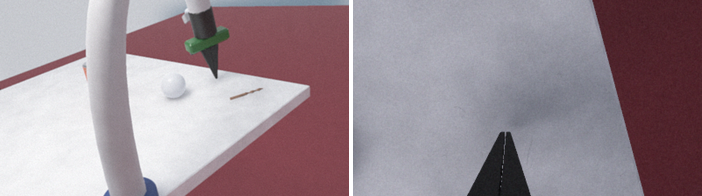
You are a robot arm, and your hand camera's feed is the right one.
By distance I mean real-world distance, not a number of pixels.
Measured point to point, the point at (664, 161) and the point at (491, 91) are 55.0 in apart.
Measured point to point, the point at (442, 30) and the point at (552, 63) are 2.3 in apart.
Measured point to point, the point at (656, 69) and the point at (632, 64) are 4.0 in apart.
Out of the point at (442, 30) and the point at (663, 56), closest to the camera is the point at (442, 30).
